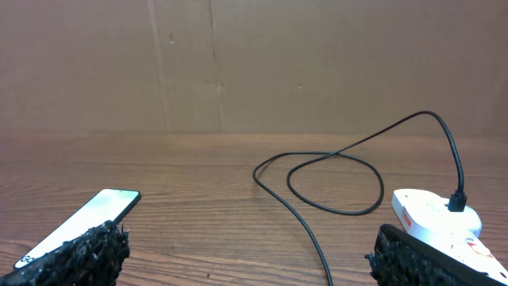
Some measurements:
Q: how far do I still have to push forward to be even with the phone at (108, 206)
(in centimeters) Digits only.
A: 24.4
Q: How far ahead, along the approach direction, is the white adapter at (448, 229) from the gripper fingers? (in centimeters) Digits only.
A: 13.5
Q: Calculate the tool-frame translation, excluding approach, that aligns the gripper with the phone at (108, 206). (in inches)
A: left by 8.8, down by 7.2
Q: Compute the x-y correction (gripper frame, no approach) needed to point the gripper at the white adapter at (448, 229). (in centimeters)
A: right by 20.6, down by 12.4
